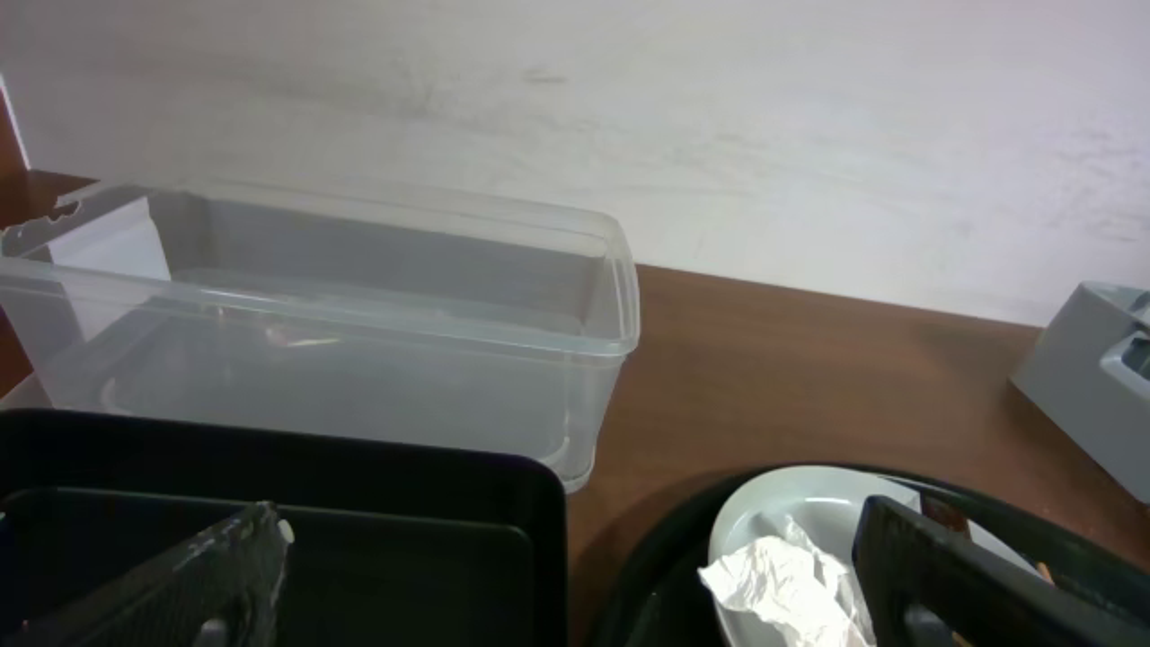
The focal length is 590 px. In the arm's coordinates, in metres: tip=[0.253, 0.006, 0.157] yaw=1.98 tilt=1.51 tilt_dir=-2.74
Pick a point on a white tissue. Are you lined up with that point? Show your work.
White tissue: at (780, 581)
Where the gripper would land if lowered vertically: below the image
Error right in the image: about 0.132 m
Error up in the image: about 0.126 m
Image right, in the arm's axes = (cos(yaw), sin(yaw)) = (cos(1.98), sin(1.98)) = (-0.398, 0.917)
Image up, in the arm's axes = (-sin(yaw), cos(yaw)) = (-0.917, -0.398)
Move = error right * image right + error up * image up = 0.132 * (-0.398, 0.917) + 0.126 * (-0.917, -0.398) = (-0.168, 0.071) m
Goal = tip + move = (0.253, 0.006) + (-0.168, 0.071) = (0.085, 0.077) m
Distance to move = sqrt((-0.168)^2 + 0.071^2) = 0.182 m
Lined up (within 0.02 m)? 0.182 >= 0.02, so no
